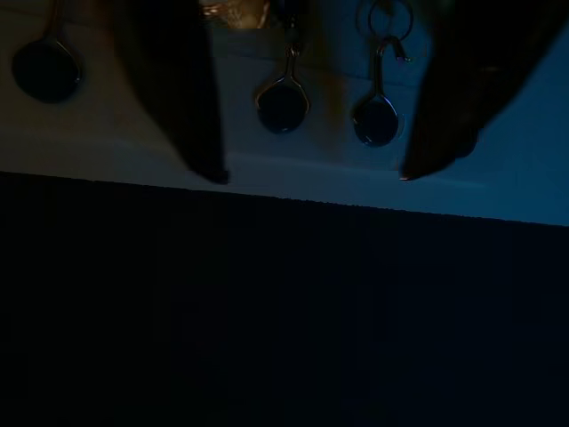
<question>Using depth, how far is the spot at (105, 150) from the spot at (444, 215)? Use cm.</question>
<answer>Approx. 14.6 cm.</answer>
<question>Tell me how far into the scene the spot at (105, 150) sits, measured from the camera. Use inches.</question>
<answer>Approx. 4.9 in.</answer>
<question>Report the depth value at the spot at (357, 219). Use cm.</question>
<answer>Approx. 15.5 cm.</answer>
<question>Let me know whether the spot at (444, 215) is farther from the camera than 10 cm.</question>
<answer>Yes.</answer>
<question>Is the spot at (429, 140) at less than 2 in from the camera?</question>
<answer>No.</answer>
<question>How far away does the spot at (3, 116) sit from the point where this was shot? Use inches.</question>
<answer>Approx. 4.6 in.</answer>
